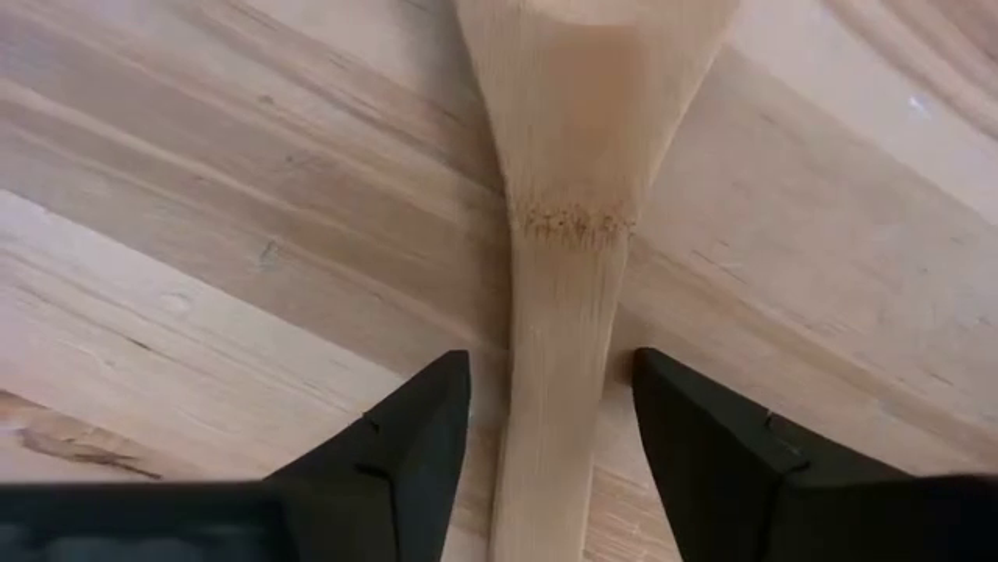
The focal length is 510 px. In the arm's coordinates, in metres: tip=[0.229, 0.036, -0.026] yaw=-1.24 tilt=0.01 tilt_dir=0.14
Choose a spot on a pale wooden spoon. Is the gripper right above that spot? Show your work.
Pale wooden spoon: at (569, 234)
Going straight down, the gripper lands at: (556, 366)
Error right in the picture ≈ 0.000 m
Error up in the picture ≈ 0.034 m
Picture right, in the arm's axes = (cos(yaw), sin(yaw)) = (cos(-1.24), sin(-1.24)) = (0.325, -0.946)
Picture up, in the arm's axes = (-sin(yaw), cos(yaw)) = (0.946, 0.325)
Move = error right × picture right + error up × picture up = 0.000 × (0.325, -0.946) + 0.034 × (0.946, 0.325) = (0.032, 0.011) m
New position = tip + move = (0.229, 0.036) + (0.032, 0.011) = (0.261, 0.047) m
Length of the move = √(0.032² + 0.011²) = 0.034 m
Lined up (within 0.02 m)? 0.034 ≥ 0.02, so no
